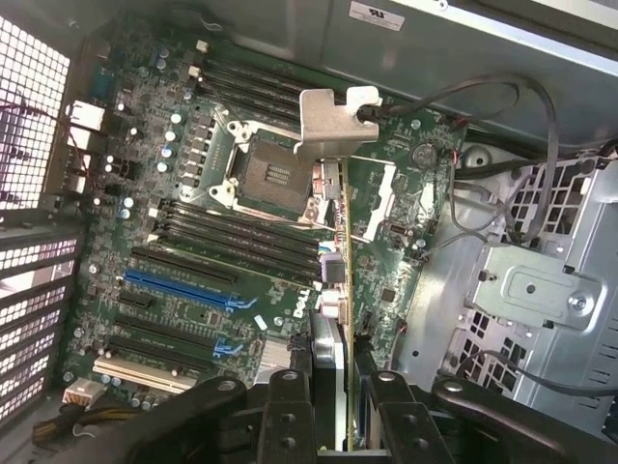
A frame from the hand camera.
### Which of the two, the spot at pixel column 487, row 51 or the spot at pixel column 435, row 446, is further from the camera?
Probably the spot at pixel column 487, row 51.

